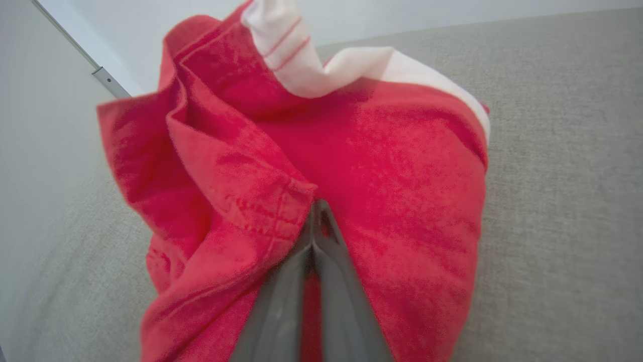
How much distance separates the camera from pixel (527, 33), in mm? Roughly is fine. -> 170
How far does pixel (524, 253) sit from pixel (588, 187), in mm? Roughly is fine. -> 41
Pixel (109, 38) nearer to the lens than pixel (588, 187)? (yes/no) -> No.
